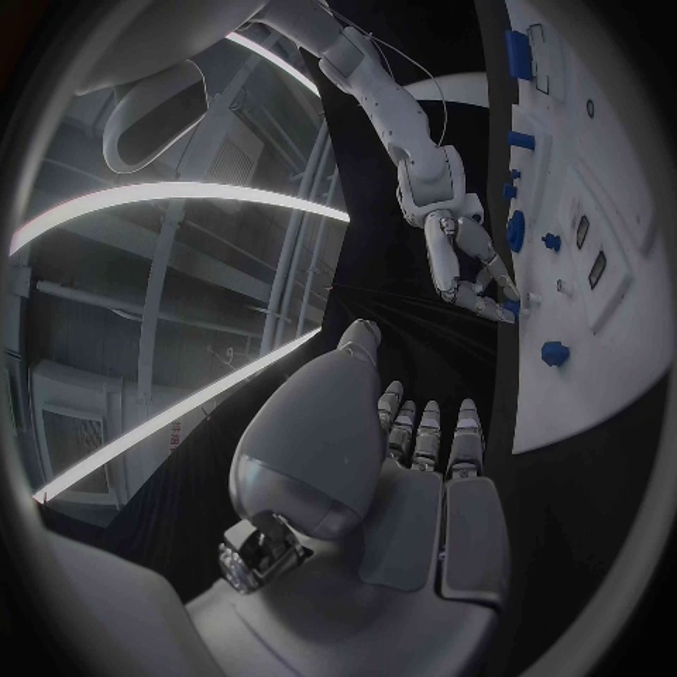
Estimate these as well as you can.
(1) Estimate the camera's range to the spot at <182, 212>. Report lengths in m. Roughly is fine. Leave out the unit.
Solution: 1.4
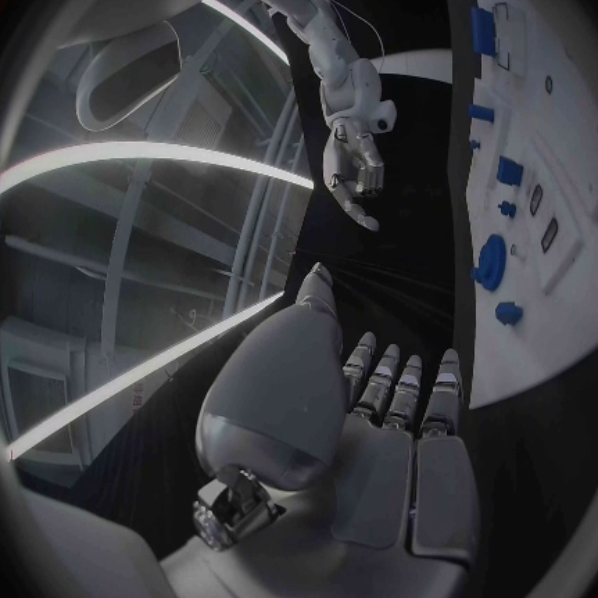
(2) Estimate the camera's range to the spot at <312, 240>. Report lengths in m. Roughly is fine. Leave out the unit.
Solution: 1.6
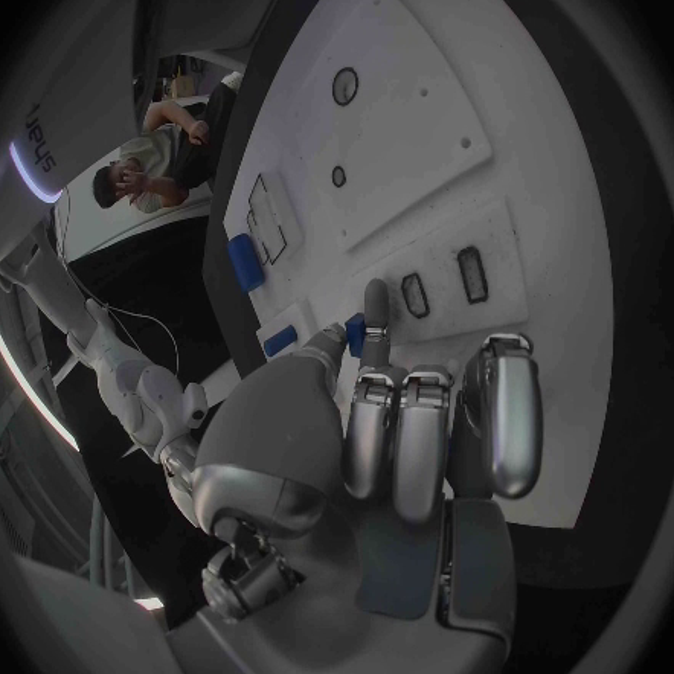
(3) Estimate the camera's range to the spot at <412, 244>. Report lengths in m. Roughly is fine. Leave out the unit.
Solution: 0.1
